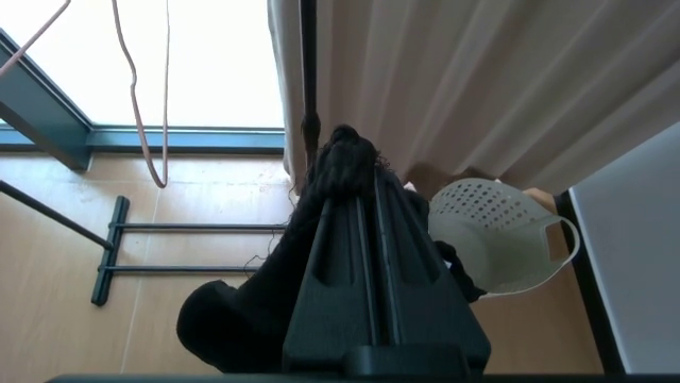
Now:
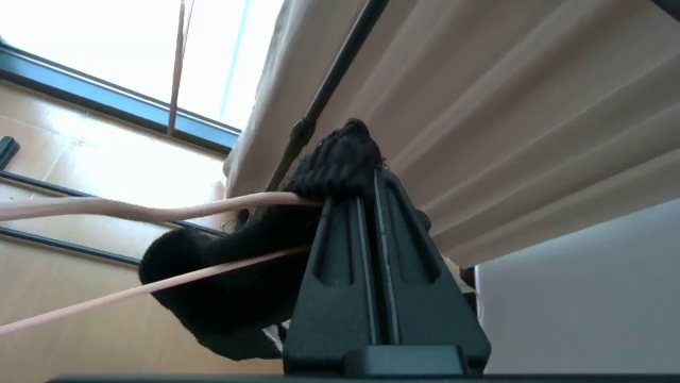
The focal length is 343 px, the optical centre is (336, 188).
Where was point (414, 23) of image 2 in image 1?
out of view
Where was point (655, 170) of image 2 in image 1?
out of view
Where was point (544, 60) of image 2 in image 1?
out of view
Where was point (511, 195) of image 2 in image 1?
[573, 107]
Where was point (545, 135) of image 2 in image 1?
[585, 32]
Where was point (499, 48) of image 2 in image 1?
out of view
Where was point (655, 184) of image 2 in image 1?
out of view
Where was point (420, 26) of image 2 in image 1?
out of view
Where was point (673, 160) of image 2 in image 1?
out of view
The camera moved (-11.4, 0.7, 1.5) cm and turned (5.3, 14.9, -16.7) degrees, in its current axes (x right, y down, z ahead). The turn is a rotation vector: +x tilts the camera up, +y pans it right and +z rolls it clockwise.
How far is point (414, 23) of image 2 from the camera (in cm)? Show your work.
Match in image 1: out of view, so can't triangulate
Depth ≈ 59.4 cm
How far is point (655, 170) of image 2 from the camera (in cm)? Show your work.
Match in image 1: out of view, so can't triangulate
Depth ≈ 72.5 cm
